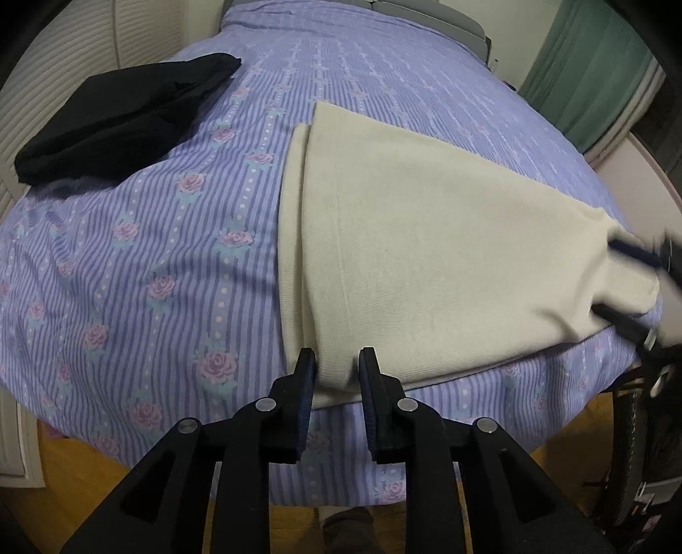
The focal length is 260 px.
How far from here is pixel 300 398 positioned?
0.085 meters

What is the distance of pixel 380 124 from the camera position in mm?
222

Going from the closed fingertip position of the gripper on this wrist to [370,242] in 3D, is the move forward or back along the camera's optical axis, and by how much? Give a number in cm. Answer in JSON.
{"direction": "forward", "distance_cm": 3.8}

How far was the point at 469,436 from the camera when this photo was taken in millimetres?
66

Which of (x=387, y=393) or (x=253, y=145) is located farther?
(x=253, y=145)

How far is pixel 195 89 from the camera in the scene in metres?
0.178

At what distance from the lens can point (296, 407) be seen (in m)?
0.080

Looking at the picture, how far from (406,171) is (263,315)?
165 mm

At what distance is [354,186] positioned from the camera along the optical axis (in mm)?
186

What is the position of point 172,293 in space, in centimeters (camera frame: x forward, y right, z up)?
(14.8, -11.0, -0.3)

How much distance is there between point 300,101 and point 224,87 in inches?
4.48

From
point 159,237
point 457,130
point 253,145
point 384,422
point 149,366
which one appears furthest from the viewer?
point 457,130

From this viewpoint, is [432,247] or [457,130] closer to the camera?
[432,247]

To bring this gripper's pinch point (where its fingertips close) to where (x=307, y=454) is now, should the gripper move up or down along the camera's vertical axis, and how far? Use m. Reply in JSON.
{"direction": "down", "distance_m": 0.062}

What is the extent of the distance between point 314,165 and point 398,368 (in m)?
0.155

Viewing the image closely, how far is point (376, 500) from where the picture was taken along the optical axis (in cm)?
12.6

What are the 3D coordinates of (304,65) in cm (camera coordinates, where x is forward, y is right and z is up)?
(32.4, -5.9, 38.4)

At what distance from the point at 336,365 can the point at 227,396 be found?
0.066 m

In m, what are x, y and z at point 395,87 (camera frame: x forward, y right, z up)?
(0.329, 0.094, 0.333)

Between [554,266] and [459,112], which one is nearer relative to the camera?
[554,266]

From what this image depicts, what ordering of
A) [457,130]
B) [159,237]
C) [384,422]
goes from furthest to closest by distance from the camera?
[457,130]
[159,237]
[384,422]

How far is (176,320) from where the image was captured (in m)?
0.142

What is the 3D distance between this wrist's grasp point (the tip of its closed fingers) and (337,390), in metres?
0.021

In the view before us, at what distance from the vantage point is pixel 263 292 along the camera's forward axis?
15.7 centimetres

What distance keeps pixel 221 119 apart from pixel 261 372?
25.4cm

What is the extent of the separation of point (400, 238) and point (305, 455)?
153 mm

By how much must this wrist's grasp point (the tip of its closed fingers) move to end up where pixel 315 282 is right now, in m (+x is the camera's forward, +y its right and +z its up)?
(0.015, -0.013, 0.038)
